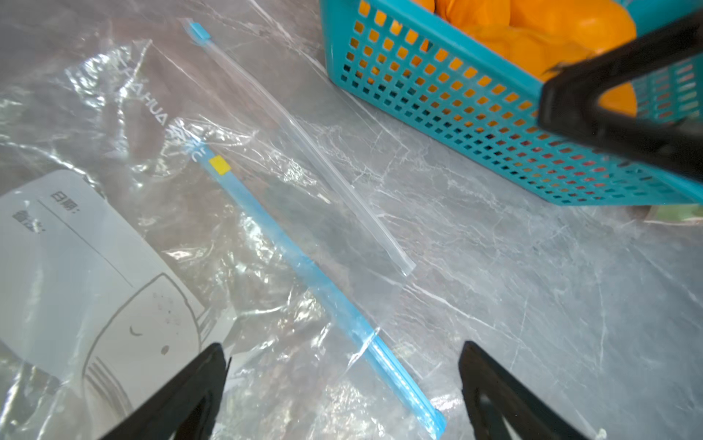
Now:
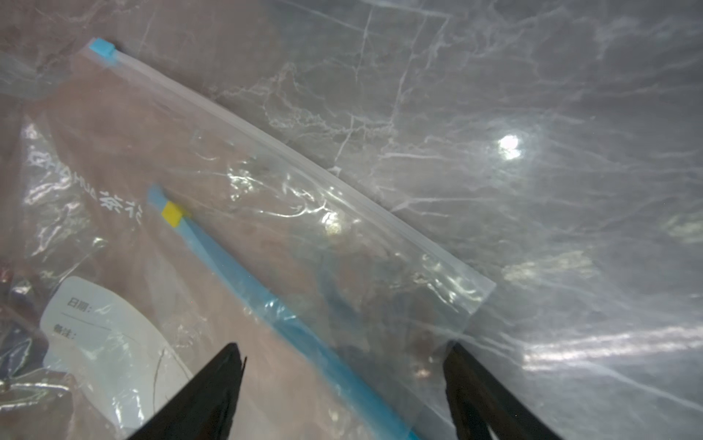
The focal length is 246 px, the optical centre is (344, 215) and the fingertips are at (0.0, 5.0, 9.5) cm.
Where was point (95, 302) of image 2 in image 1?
[86, 208]
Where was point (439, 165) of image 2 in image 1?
[398, 203]
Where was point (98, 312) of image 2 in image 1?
[86, 218]
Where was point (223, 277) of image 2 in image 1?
[252, 224]
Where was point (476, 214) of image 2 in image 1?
[409, 228]
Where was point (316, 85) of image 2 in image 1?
[350, 144]
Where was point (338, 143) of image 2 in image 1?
[356, 175]
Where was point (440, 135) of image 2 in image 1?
[400, 191]
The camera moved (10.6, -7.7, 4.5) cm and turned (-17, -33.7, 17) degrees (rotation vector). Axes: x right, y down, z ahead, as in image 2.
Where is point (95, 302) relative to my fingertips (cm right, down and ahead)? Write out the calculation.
Match in image 1: (86, 208)
Lens distortion: small
Corrected for the turn = (86, 208) rotated by (17, 33.7, -17) degrees = (283, 183)
Shift in x = 283 - 95 = 188 px
Pixels from centre = 283 - 344 = -61 px
Depth = (focal length · move right - pixels from centre · move ahead) / shift = (246 · 10.6 - (-61) · 4.5) / 188 = (2607.6 - (-274.5)) / 188 = 2882.1 / 188 = 15.3 cm
Right of the camera ≈ -15.4 cm
Down from the camera ≈ 5.1 cm
Offset = (right, down, depth) - fingertips = (-15.4, 5.1, 15.3) - (0.0, 5.0, 9.5) = (-15.4, 0.1, 5.8) cm
Is that point where the fingertips would close? no
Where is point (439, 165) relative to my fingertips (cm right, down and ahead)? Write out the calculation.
Match in image 1: (398, 203)
Lens distortion: small
Corrected for the turn = (398, 203) rotated by (17, 33.7, -17) degrees = (589, 50)
Shift in x = 589 - 439 = 150 px
Pixels from centre = 589 - 344 = 245 px
Depth = (focal length · move right - pixels from centre · move ahead) / shift = (246 · 10.6 - 245 · 4.5) / 150 = (2607.6 - 1102.5) / 150 = 1505.1 / 150 = 10.0 cm
Right of the camera ≈ 3.9 cm
Down from the camera ≈ -1.9 cm
Offset = (right, down, depth) - fingertips = (3.9, -1.9, 10.0) - (0.0, 5.0, 9.5) = (3.9, -6.9, 0.5) cm
Is that point where the fingertips would close? no
